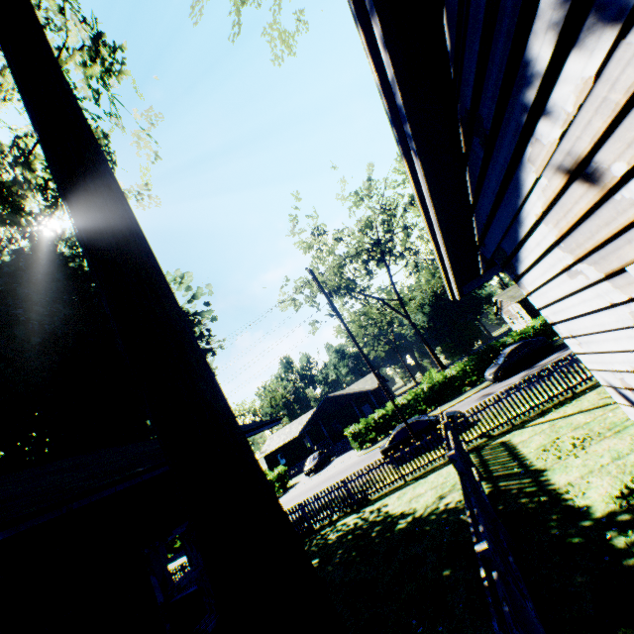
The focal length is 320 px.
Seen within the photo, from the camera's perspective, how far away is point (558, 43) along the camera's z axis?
1.74 meters

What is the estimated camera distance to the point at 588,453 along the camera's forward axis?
7742mm

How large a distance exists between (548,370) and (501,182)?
12.5 meters

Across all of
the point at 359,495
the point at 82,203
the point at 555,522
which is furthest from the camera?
the point at 359,495

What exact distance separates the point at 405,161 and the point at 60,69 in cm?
565

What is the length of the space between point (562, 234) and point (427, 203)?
145 cm

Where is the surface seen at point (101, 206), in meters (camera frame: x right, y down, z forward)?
(-2.69, -1.38, 3.96)

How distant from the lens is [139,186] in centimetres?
1090

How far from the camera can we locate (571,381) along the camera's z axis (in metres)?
12.3

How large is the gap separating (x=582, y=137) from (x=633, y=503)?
677cm

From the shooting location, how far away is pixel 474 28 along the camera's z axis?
7.25ft

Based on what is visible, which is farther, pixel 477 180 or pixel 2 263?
pixel 2 263

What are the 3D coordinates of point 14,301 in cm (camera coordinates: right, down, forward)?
(-1065, -54, 1116)

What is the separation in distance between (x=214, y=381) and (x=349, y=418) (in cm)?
4318

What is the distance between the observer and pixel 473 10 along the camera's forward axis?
212 cm

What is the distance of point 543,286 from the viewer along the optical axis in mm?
3693

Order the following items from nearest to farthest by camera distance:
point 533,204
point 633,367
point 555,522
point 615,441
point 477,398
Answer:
point 533,204 < point 633,367 < point 555,522 < point 615,441 < point 477,398

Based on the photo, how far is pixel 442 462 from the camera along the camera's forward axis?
13.4 metres

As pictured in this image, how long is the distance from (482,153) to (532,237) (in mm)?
986

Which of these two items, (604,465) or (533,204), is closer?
(533,204)

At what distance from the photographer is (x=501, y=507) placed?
766 centimetres

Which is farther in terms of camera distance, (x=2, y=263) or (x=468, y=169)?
(x=2, y=263)

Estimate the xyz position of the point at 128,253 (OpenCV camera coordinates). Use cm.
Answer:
(-228, -77, 383)
